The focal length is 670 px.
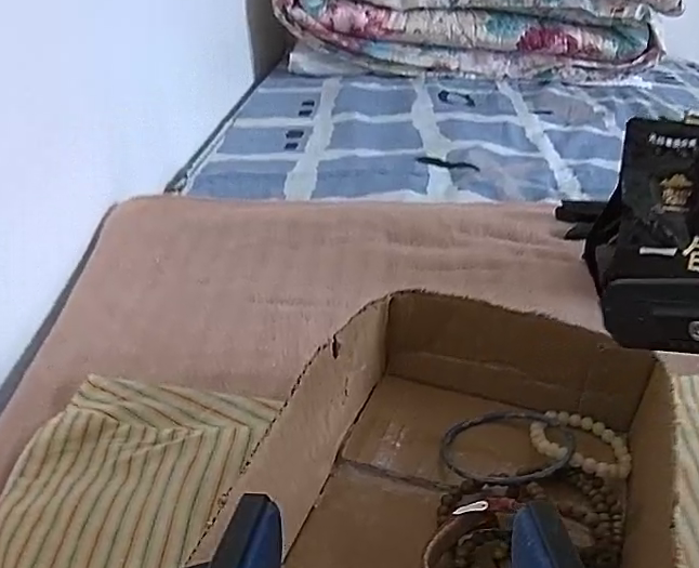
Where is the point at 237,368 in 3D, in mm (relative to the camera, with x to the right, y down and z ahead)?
(-73, 54, 428)

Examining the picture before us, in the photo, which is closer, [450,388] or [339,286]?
[450,388]

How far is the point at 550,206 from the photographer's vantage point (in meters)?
0.632

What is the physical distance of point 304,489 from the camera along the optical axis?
0.311 metres

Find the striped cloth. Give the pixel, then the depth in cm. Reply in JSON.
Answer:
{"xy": [131, 487], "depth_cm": 33.4}

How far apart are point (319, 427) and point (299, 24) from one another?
956 millimetres

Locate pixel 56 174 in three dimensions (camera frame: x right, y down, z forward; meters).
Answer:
(-0.240, -0.093, 0.506)

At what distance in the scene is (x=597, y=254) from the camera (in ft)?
1.686

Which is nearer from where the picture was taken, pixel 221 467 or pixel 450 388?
pixel 221 467

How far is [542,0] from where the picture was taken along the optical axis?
1.096 m

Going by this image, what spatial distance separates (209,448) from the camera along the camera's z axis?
35.7cm

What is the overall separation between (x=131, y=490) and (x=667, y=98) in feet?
3.854

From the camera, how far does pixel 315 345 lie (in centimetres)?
45.1

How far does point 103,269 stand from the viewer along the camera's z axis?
531 millimetres

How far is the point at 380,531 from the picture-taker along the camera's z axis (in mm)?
306

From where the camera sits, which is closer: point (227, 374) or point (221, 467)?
point (221, 467)

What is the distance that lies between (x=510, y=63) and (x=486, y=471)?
3.255ft

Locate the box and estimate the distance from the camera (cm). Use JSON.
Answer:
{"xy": [661, 422], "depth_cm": 30.1}

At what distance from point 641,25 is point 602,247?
827mm
